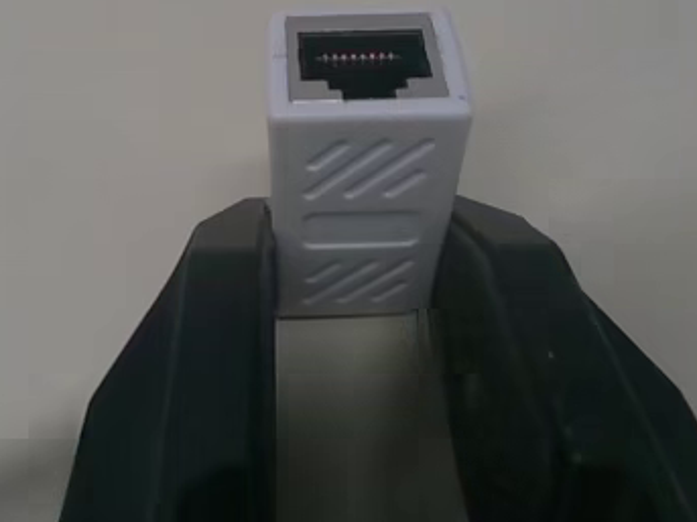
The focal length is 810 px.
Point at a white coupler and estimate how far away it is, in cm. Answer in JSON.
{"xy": [368, 157], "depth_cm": 8.0}
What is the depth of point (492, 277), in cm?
7.4
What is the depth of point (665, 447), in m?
0.060
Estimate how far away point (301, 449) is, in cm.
8.7
